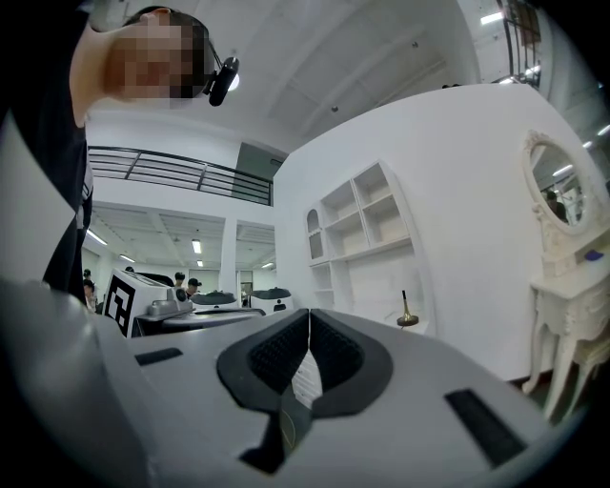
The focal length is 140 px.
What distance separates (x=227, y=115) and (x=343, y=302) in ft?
16.24

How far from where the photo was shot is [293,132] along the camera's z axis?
13.548ft

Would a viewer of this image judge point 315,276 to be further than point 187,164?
No

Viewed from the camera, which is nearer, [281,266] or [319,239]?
[319,239]

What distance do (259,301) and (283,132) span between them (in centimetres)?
479.4

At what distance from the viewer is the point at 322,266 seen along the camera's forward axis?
1352 mm

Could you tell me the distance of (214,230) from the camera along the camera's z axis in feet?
10.01

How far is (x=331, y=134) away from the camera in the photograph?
1804 millimetres

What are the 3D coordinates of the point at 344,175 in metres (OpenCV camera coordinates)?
(0.401, -0.733, 1.539)

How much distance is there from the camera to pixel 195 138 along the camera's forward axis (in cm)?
253.5

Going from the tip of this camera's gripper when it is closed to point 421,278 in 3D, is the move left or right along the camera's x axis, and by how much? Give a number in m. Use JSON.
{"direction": "right", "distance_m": 0.655}

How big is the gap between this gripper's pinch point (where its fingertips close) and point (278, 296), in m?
1.72

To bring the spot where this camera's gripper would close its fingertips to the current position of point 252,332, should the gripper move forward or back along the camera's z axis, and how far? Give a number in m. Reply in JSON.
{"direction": "back", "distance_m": 0.037}

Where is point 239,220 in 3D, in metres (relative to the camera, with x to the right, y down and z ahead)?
(-1.292, -0.359, 2.498)

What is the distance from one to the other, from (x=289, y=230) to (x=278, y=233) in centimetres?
37.3

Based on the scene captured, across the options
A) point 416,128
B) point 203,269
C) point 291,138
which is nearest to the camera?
point 416,128

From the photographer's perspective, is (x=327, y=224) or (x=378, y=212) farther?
(x=327, y=224)

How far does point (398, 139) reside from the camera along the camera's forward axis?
1041mm

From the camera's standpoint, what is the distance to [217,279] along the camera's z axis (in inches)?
221.64

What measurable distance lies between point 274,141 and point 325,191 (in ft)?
10.50

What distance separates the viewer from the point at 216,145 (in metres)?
2.86

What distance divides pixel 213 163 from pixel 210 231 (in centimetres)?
158.8

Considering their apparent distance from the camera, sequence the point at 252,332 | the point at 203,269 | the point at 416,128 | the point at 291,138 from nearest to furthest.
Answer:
the point at 252,332
the point at 416,128
the point at 291,138
the point at 203,269

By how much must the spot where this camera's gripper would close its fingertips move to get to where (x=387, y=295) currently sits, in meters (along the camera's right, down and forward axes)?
(0.631, 0.395, 0.920)

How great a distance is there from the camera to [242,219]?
2.51 meters

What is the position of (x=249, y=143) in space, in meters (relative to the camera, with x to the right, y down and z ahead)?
(-1.668, -2.678, 3.377)

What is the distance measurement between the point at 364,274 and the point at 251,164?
4132mm
